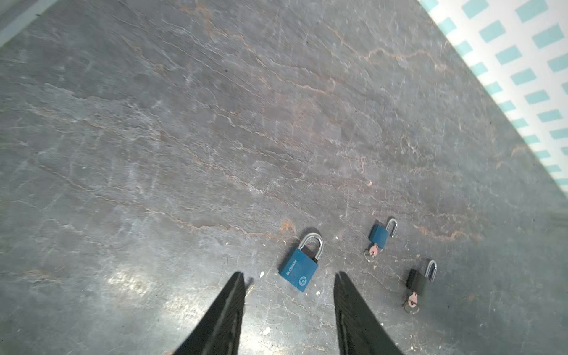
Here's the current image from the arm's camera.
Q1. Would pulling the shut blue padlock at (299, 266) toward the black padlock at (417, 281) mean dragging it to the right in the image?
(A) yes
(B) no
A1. A

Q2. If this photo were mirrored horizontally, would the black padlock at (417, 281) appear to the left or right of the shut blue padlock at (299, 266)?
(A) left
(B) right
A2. A

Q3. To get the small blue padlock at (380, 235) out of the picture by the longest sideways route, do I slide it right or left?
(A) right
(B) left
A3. B

